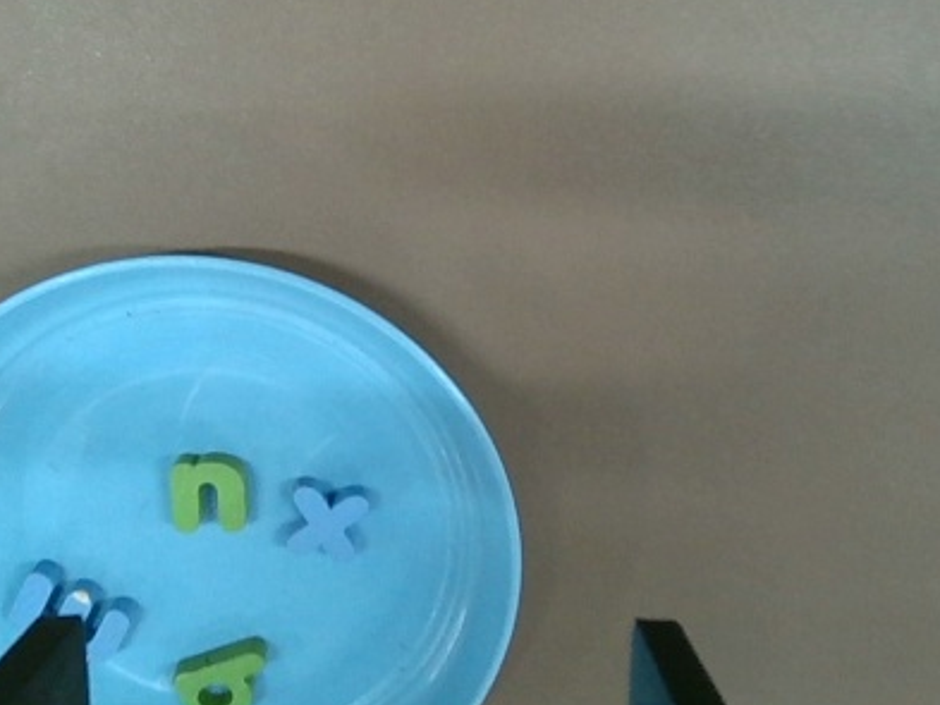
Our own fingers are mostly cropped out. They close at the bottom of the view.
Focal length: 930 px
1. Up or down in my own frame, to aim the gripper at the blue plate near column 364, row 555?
down
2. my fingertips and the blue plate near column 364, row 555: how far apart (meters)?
0.14 meters
